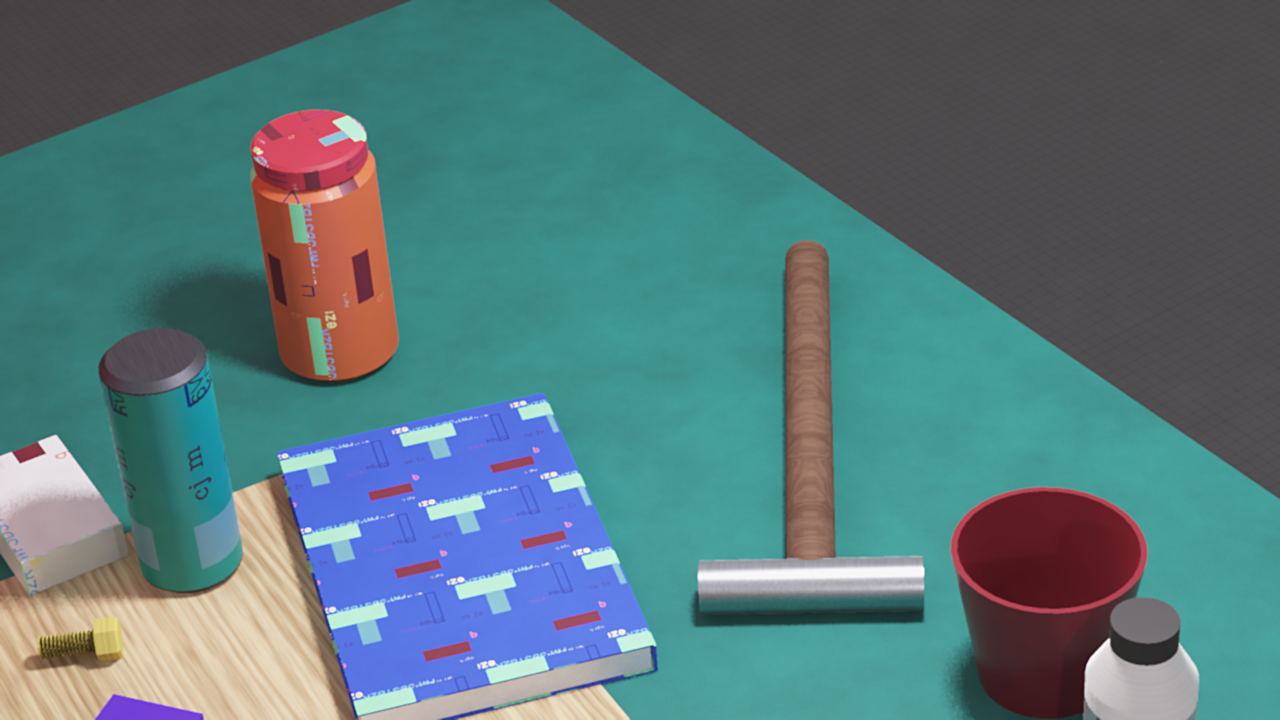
Tell me the distance from the viewpoint to the jar at 323,245. A rough figure will do. Write numbers in words.
One hundred fifty-four centimetres
How much distance separates the camera from the bolt at 86,641? A rough figure will do. Write numbers in words.
One hundred forty-two centimetres
Which one is closer to the lens, the spot at pixel 1168,186 or the box at 53,518, in this image?
The box at 53,518
